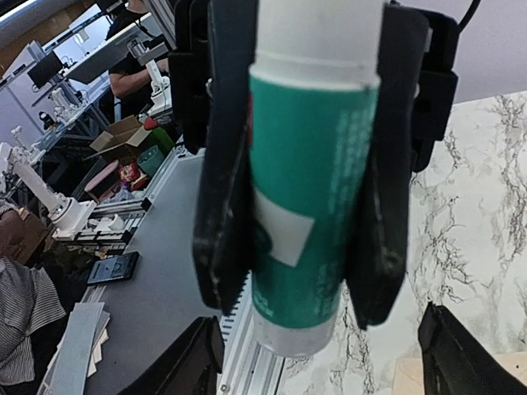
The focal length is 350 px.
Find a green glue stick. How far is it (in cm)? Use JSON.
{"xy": [314, 77], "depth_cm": 4.3}
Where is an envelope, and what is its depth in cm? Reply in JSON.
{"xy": [521, 364], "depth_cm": 27.5}
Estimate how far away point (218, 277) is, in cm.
4.6
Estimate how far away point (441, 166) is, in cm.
54.8
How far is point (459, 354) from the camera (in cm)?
6.6
